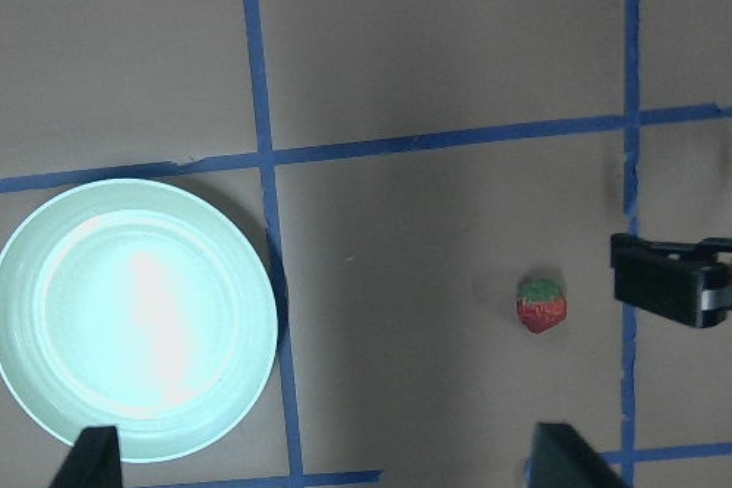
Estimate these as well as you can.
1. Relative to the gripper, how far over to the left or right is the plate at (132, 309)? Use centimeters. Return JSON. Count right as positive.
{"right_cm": -11.7}
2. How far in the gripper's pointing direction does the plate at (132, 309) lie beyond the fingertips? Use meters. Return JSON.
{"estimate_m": 0.309}
